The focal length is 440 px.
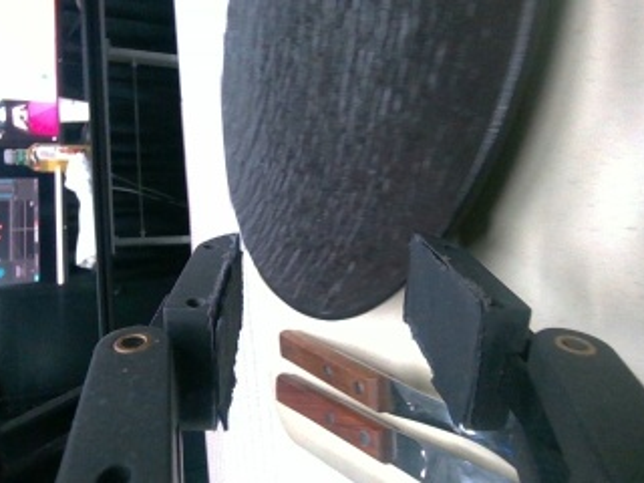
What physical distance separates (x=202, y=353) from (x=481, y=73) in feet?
0.324

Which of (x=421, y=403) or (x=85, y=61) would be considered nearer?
(x=421, y=403)

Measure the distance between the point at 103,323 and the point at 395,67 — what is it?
1079 millimetres

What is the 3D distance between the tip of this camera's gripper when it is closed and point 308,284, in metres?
0.072

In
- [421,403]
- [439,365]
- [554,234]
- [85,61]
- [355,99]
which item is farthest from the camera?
[85,61]

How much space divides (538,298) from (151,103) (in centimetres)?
201.3

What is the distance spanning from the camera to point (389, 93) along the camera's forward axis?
150 millimetres

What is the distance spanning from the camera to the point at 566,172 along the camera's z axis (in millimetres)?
113

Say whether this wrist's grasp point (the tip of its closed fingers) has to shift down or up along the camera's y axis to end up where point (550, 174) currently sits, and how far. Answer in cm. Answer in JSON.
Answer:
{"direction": "up", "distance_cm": 2.5}

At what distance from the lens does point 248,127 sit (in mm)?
246

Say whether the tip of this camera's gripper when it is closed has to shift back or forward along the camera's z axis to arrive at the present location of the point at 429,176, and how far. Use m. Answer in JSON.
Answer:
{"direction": "forward", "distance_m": 0.019}

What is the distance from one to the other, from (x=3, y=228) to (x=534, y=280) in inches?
66.18

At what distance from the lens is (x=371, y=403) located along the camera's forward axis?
15.8cm

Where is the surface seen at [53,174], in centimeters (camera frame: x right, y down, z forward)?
(-95.2, -23.9, 147.0)

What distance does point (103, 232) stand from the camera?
3.539ft

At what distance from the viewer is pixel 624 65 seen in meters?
0.102

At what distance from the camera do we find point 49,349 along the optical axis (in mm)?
1342

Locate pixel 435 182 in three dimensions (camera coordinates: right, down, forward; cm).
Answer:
(3.3, -1.7, 13.1)

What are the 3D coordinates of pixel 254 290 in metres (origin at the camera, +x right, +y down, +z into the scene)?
(-0.048, 0.035, 0.306)

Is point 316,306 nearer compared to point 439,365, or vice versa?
point 439,365

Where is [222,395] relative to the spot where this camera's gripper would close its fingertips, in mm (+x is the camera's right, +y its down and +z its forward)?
(-18, 20, -37)

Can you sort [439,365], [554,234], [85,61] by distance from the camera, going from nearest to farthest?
[439,365] → [554,234] → [85,61]

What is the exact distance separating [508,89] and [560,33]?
2.1 cm

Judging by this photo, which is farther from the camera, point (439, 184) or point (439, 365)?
point (439, 184)

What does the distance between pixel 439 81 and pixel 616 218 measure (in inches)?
2.33

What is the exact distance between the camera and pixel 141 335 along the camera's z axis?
70mm

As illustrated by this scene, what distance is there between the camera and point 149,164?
70.88 inches
